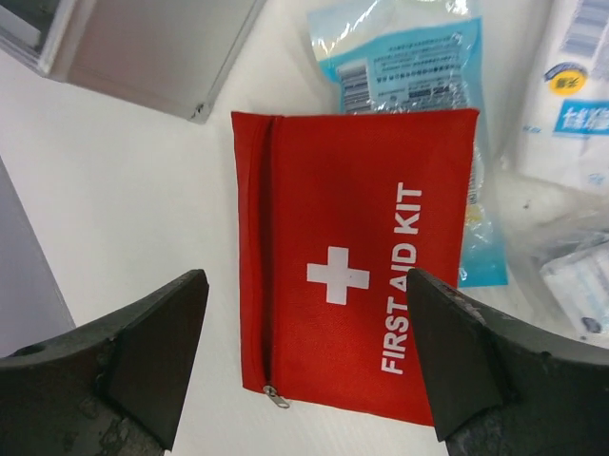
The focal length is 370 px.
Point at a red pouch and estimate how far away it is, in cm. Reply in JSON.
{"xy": [352, 199], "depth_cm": 20.0}
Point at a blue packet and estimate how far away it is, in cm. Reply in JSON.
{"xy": [398, 56], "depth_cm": 20.5}
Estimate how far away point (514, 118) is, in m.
0.202
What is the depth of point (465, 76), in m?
0.202
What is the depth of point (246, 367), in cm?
24.7
